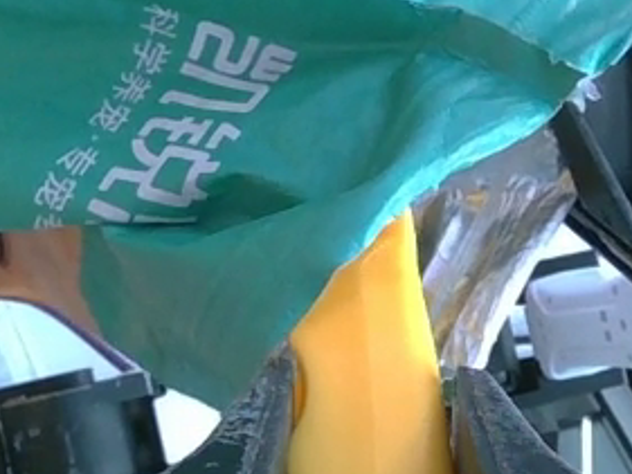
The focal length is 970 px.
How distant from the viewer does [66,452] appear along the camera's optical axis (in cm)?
47.3

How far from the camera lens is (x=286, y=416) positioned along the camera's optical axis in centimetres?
12.1

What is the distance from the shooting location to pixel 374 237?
0.16 m

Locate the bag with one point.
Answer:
[91, 16]

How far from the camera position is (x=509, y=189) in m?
0.25

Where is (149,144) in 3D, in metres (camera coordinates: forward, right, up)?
(0.200, -0.033, 0.018)

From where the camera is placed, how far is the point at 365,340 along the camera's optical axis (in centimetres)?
13.9

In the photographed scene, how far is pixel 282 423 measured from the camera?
118mm

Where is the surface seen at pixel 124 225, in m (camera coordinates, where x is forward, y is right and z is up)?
(0.204, -0.039, 0.002)

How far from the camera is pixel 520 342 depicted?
2.040 feet

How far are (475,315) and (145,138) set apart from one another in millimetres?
100

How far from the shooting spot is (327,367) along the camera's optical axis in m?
0.14
